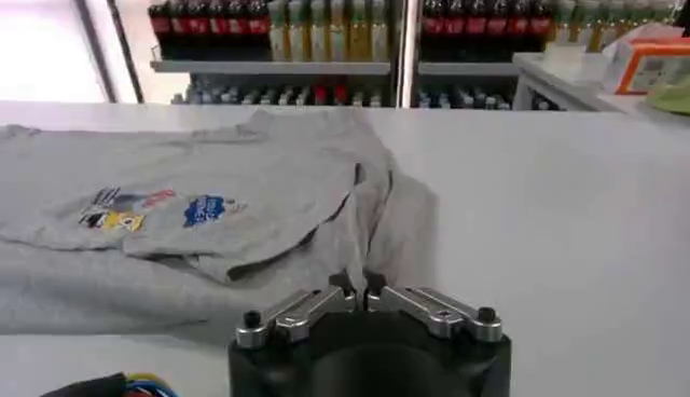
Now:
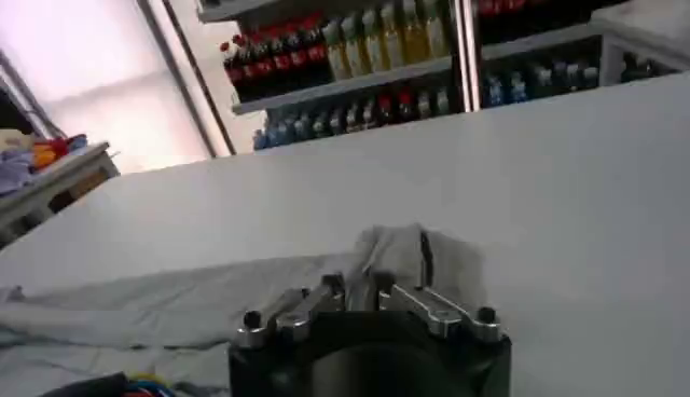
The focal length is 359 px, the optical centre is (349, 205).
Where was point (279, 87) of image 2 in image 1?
[210, 53]
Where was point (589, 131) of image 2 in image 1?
[512, 142]
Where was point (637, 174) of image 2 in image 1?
[549, 182]
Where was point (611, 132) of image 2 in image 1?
[530, 146]
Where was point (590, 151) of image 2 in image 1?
[512, 159]
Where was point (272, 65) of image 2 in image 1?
[206, 26]
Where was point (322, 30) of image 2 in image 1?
[268, 4]
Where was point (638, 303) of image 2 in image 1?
[549, 284]
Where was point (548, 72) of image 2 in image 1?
[470, 99]
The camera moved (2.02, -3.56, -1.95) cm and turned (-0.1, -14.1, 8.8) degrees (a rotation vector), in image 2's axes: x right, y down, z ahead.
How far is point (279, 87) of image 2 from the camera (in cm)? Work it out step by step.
Same point in image 1: (210, 53)
Lens distortion: small
Corrected for the turn = (210, 53) rotated by (0.1, 14.1, -8.8) degrees = (284, 78)
Disparity in y = 78 - 87 = -9 px, too small to triangulate
Estimated depth ≈ 142.4 cm
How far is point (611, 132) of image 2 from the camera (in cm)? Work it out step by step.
Same point in image 1: (530, 146)
Lens distortion: small
Corrected for the turn = (530, 146) rotated by (0.1, 14.1, -8.8) degrees = (645, 96)
Disparity in y = 96 - 132 = -36 px
Pixels from centre = 96 - 205 = -109 px
Depth = (focal length · move down - pixels from centre · move ahead) / disparity = (359 · (-3.56) - (-109) · (-1.95)) / (-36) = (-1278.04 - 212.55) / (-36) = -1490.59 / (-36) = 41.4 cm
